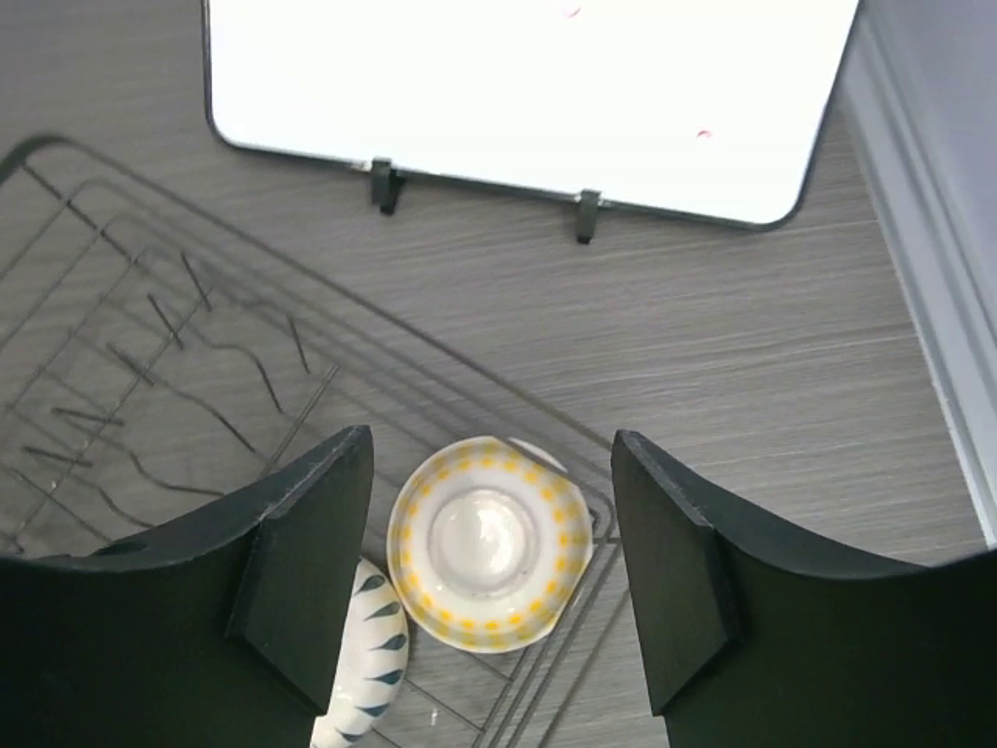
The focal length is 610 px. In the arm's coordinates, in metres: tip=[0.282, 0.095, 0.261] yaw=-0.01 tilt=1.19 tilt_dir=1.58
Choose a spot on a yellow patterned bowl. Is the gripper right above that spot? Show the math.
Yellow patterned bowl: pixel (489, 530)
Going straight down, the gripper lands at: (512, 512)
Offset right in the picture: about -0.012 m
Offset up in the picture: about -0.009 m
Picture right, in the arm's axes = (cos(yaw), sin(yaw)) = (cos(-0.01), sin(-0.01)) = (1.000, -0.010)
Picture up, in the arm's axes = (-sin(yaw), cos(yaw)) = (0.010, 1.000)
Move = offset right * picture right + offset up * picture up = -0.012 * (1.000, -0.010) + (-0.009) * (0.010, 1.000) = (-0.012, -0.009) m
New position = tip + move = (0.282, 0.095) + (-0.012, -0.009) = (0.270, 0.086) m
Distance to move = sqrt((-0.012)^2 + (-0.009)^2) = 0.015 m
Lined up (within 0.02 m)? 0.015 < 0.02, so yes
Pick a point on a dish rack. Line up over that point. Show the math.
Dish rack: pixel (178, 357)
Going straight down, the gripper lands at: (512, 512)
Offset right in the picture: about -0.234 m
Offset up in the picture: about 0.111 m
Picture right, in the arm's axes = (cos(yaw), sin(yaw)) = (cos(-0.01), sin(-0.01)) = (1.000, -0.010)
Picture up, in the arm's axes = (-sin(yaw), cos(yaw)) = (0.010, 1.000)
Move = offset right * picture right + offset up * picture up = -0.234 * (1.000, -0.010) + 0.111 * (0.010, 1.000) = (-0.233, 0.113) m
New position = tip + move = (0.282, 0.095) + (-0.233, 0.113) = (0.049, 0.208) m
Distance to move = sqrt((-0.233)^2 + 0.113^2) = 0.259 m
Lined up before moving (within 0.02 m)? 0.259 >= 0.02, so no
